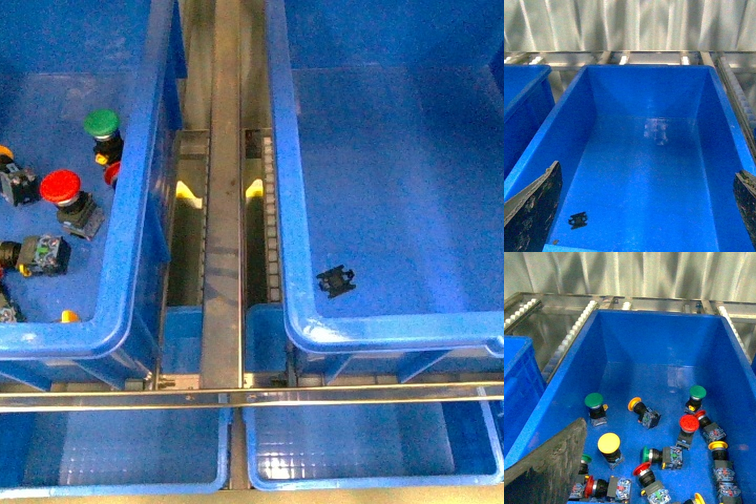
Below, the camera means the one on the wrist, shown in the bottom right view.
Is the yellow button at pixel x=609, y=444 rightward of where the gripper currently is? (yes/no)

no

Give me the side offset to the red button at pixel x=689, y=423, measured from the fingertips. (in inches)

right: 2.4 in

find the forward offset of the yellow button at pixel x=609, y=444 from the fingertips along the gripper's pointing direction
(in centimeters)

about 18.2 cm

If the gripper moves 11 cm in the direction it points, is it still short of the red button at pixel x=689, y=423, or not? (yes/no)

yes

